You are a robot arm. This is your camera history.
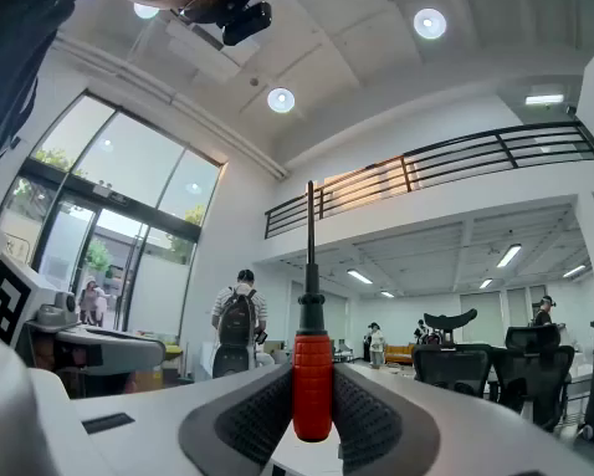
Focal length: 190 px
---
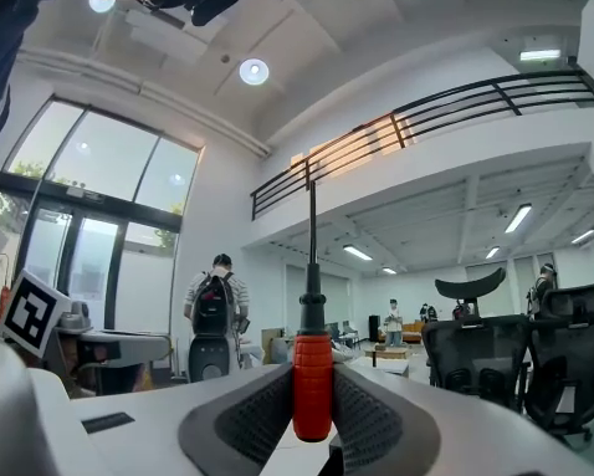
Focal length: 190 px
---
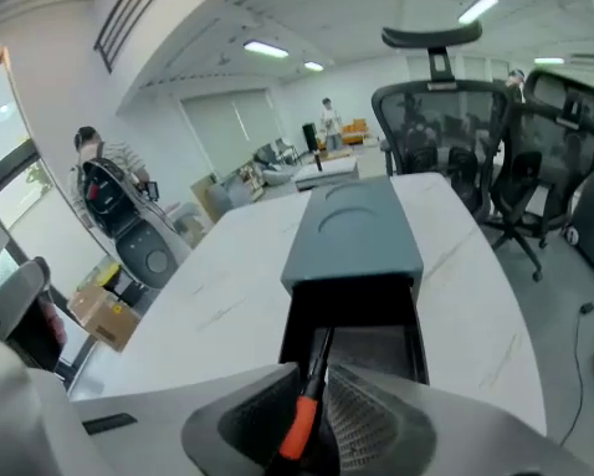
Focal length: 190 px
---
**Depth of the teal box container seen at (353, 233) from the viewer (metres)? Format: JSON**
{"answer_m": 0.22}

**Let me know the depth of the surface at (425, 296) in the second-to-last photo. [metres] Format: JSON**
{"answer_m": 4.76}

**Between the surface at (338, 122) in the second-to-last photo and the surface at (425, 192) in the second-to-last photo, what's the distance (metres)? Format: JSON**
{"answer_m": 1.90}

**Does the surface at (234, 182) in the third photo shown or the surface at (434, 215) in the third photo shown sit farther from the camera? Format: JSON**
{"answer": "surface at (234, 182) in the third photo shown"}

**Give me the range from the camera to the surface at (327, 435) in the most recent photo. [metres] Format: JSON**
{"answer_m": 0.12}

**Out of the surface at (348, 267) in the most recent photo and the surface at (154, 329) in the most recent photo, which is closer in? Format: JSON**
{"answer": "surface at (348, 267) in the most recent photo"}

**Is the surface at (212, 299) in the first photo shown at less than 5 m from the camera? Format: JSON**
{"answer": true}

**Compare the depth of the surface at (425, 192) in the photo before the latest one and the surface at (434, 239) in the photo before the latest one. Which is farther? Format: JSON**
{"answer": "surface at (434, 239) in the photo before the latest one"}

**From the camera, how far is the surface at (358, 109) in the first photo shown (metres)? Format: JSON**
{"answer_m": 3.44}

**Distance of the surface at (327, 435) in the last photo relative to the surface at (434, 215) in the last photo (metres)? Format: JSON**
{"answer_m": 0.37}

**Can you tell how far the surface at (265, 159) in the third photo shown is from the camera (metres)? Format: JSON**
{"answer_m": 5.05}

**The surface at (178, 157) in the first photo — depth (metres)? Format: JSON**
{"answer_m": 3.42}

